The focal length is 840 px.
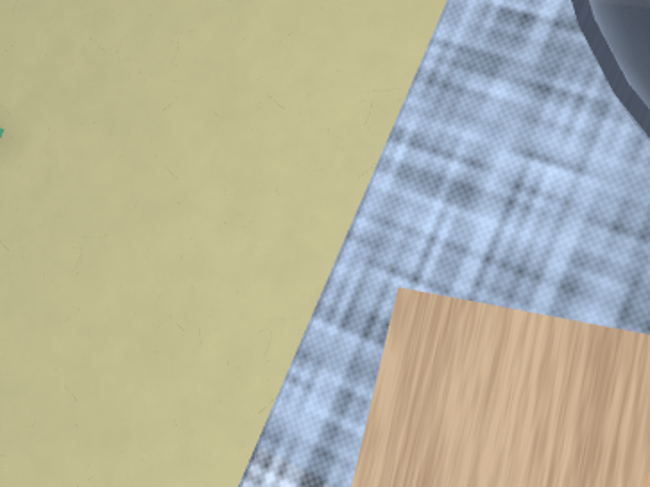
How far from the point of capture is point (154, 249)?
51.52 inches

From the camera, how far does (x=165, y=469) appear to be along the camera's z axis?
1.212m

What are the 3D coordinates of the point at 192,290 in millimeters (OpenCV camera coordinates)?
(-194, 70, 1266)

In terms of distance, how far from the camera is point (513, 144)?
0.216 metres

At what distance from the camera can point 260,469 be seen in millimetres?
221

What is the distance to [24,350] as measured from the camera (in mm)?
1356

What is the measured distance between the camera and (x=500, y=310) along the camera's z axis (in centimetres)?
15.4

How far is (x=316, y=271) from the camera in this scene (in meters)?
1.196

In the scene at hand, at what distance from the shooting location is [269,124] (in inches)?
50.58

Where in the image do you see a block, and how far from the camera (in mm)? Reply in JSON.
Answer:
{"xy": [509, 461], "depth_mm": 147}
